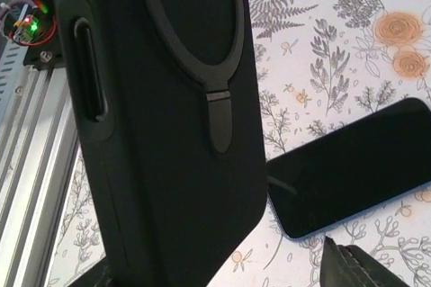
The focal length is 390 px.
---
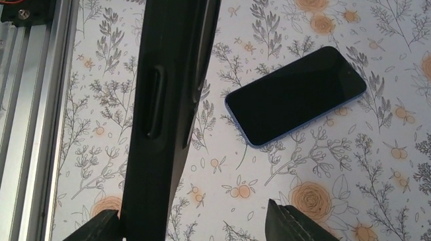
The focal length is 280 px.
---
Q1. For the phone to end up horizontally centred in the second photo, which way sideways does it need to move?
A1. Left.

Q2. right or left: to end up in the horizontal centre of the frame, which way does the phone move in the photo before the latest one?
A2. Left.

